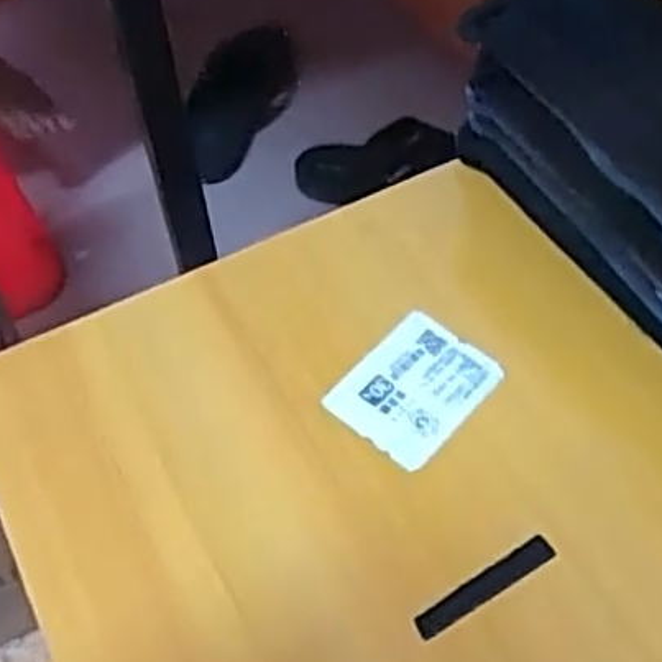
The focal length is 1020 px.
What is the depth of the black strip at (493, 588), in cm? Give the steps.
Endpoints: (416, 632), (549, 543)
Real span ≈ 5.5 cm
Span in pixels = √((549 − 416)² + (632 − 543)²) = 160 px
Depth = focal length × real span ÷ span in pixels = 1020 × 5.5 ÷ 160 = 35.1 cm
